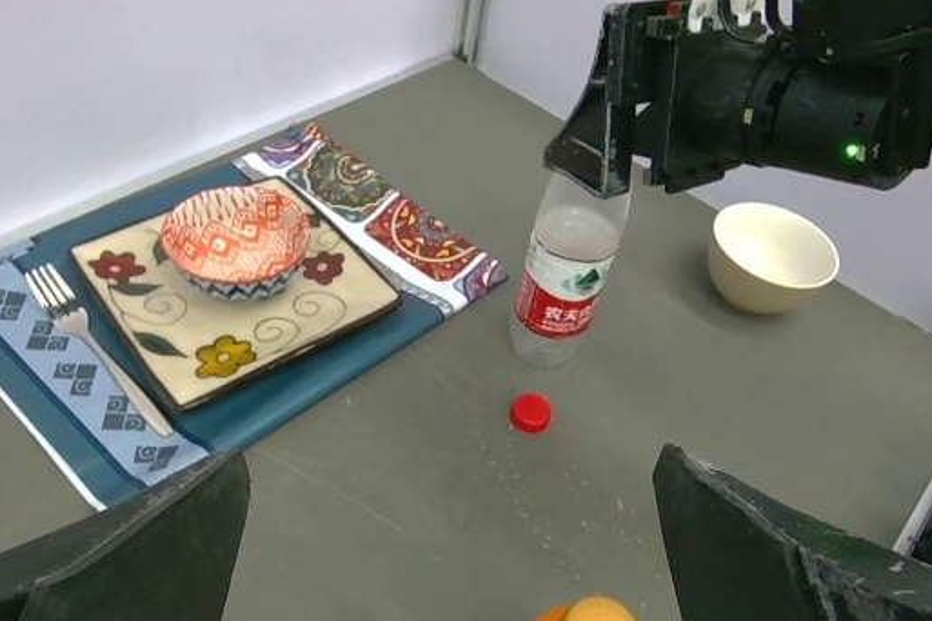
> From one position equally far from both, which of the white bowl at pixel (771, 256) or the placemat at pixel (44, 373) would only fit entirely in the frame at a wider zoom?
the placemat
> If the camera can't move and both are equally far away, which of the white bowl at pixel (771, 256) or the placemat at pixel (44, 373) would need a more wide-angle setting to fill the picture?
the placemat
